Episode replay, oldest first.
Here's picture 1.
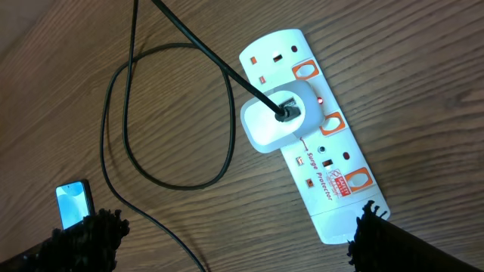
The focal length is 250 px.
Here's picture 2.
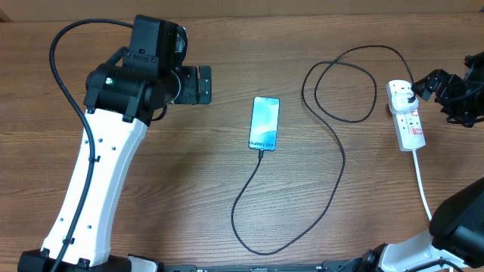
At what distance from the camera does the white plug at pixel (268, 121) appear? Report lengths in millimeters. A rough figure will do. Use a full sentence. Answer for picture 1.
The photo places the white plug at pixel (268, 121) at a depth of 208 mm.
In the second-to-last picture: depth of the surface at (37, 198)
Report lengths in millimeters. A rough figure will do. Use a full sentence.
As far as I can tell, the surface at (37, 198) is 442 mm from the camera.
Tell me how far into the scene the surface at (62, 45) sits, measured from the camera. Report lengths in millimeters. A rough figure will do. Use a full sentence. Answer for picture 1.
The photo places the surface at (62, 45) at a depth of 399 mm.
